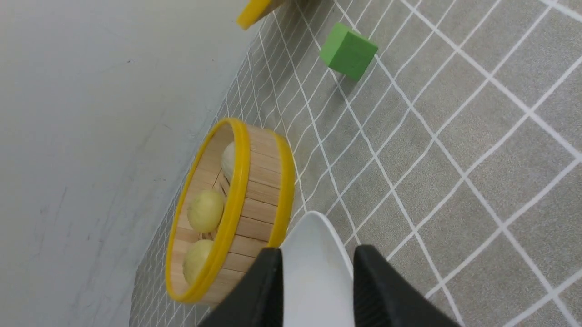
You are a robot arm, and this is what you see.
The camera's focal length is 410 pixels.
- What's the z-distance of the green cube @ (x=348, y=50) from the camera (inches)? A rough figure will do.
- About 15 in from the camera.
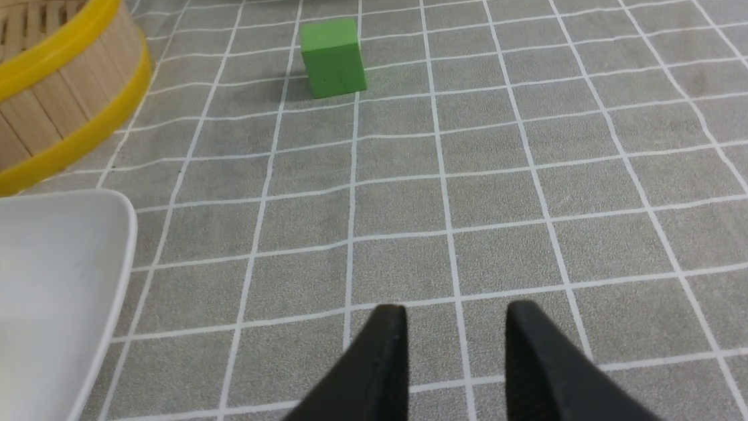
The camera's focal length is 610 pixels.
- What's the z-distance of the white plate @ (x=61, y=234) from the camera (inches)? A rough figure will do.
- About 12 in from the camera.
